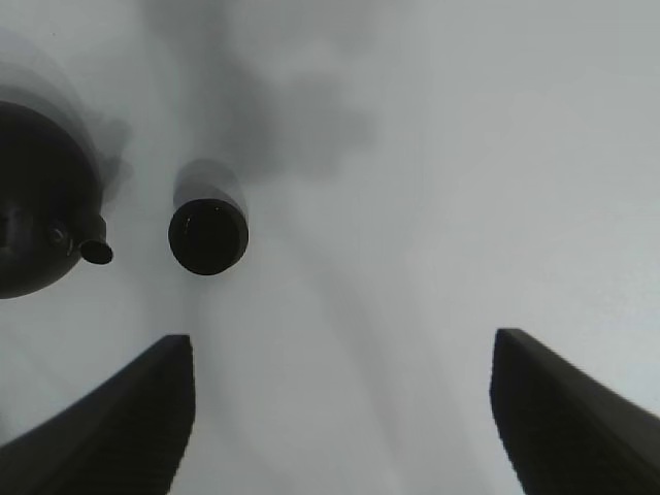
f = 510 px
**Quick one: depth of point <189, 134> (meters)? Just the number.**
0.36

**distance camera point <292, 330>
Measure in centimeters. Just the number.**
37

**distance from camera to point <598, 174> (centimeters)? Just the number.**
32

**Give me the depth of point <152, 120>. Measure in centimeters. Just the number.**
36

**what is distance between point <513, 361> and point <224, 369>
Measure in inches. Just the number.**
12

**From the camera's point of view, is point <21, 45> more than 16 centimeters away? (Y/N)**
Y

